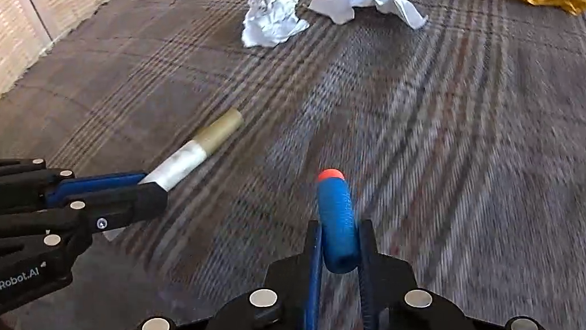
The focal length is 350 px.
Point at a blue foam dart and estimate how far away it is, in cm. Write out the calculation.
Position in the image: (334, 222)
Edges: (320, 223), (357, 219)
Apparent size = √((357 - 320)² + (223 - 219)²) = 37 px
Real size ≈ 1.3 cm
Depth = focal length × real size / apparent size = 350 × 1.3 / 37 = 12.3 cm
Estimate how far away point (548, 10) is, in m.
0.24
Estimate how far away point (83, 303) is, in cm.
13.3
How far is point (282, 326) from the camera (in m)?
0.07
